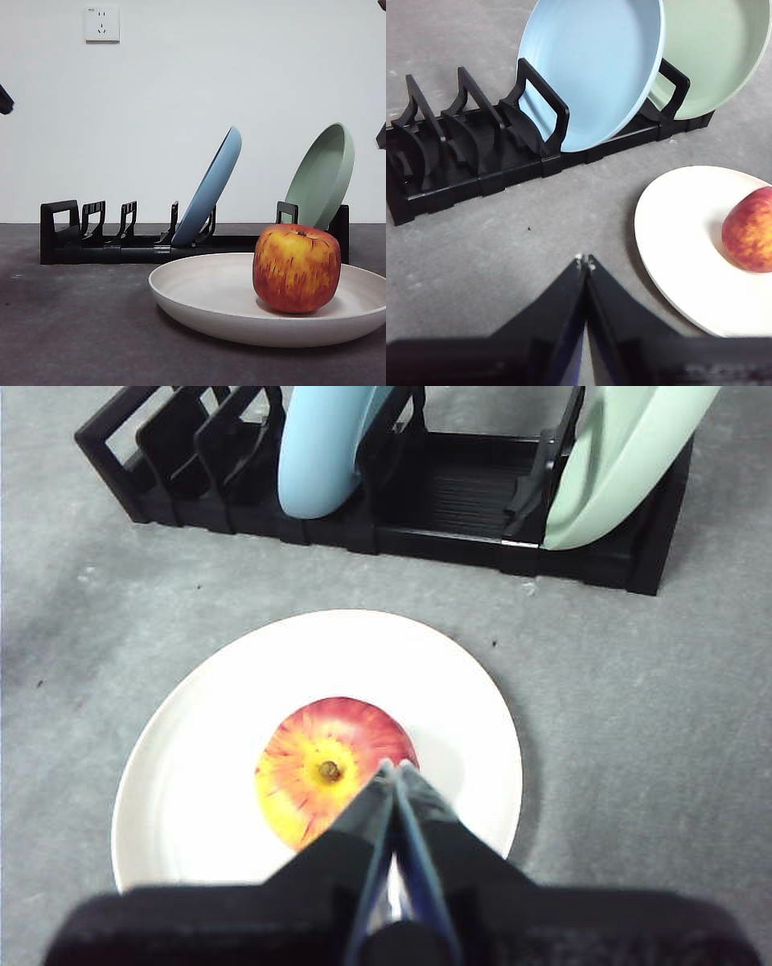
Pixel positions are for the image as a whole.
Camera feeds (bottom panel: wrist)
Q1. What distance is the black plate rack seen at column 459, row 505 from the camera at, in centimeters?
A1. 38.4

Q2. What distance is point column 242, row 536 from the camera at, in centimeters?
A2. 41.4

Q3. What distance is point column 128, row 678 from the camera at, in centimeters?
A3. 35.3

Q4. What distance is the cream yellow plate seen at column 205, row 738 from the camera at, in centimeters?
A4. 30.6

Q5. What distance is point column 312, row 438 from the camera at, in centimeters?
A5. 26.9

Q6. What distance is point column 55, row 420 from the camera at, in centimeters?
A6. 57.9

